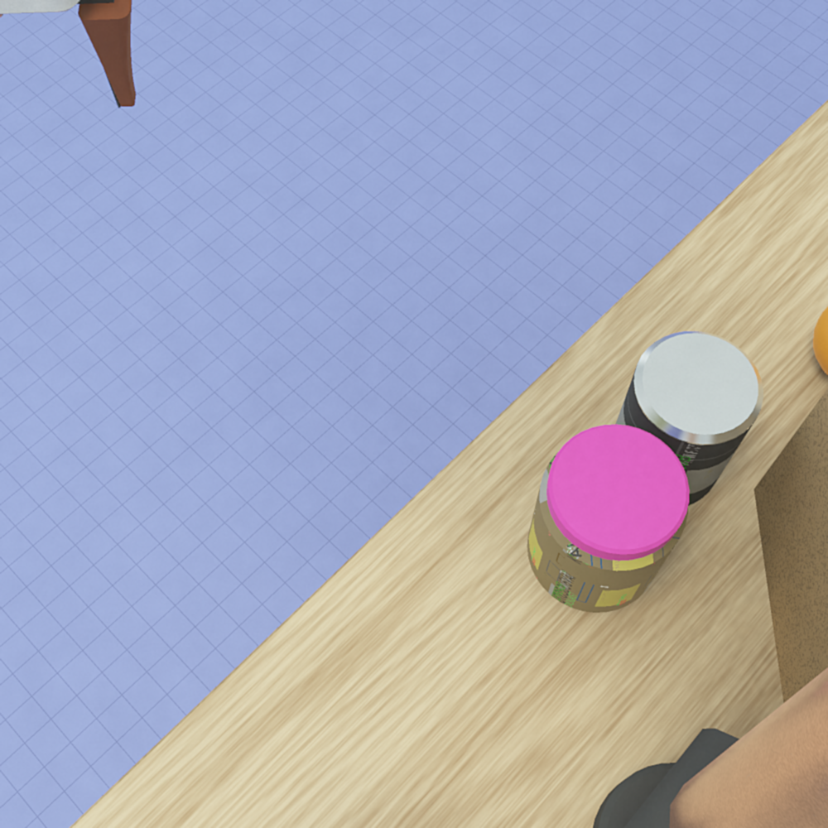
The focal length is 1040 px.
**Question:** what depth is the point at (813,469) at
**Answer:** 22.8 in.

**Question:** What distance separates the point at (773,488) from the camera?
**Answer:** 25.4 in.

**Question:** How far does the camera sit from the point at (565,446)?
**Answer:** 22.9 in.

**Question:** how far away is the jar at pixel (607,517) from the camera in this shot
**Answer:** 22.1 in.

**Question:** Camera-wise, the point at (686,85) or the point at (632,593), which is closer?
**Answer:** The point at (632,593).

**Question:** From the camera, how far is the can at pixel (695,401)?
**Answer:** 23.3 in.

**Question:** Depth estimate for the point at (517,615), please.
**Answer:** 25.7 in.

